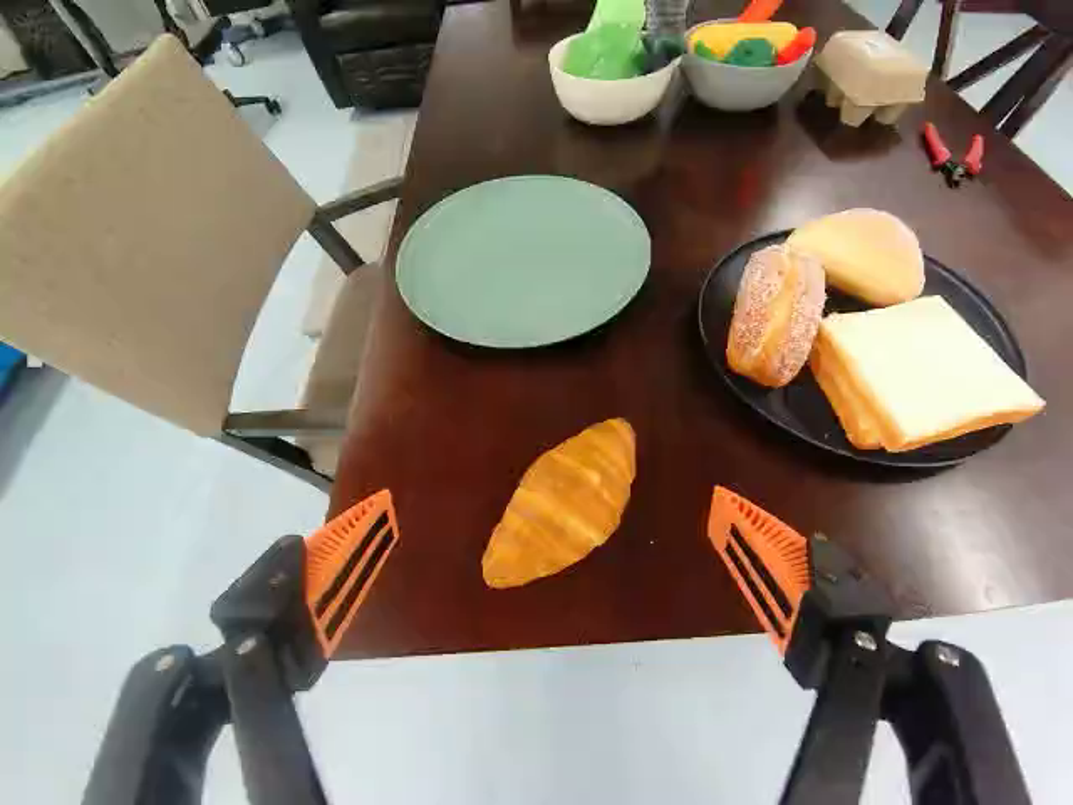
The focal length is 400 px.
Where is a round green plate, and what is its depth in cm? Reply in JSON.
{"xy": [523, 262], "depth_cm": 41.3}
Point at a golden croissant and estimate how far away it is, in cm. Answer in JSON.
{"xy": [565, 505], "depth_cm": 24.7}
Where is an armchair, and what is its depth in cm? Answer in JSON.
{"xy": [168, 217], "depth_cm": 45.2}
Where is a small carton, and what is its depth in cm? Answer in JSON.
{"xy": [874, 69], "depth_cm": 47.2}
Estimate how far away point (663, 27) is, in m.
0.52
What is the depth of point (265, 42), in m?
2.98
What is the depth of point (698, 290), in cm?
39.0
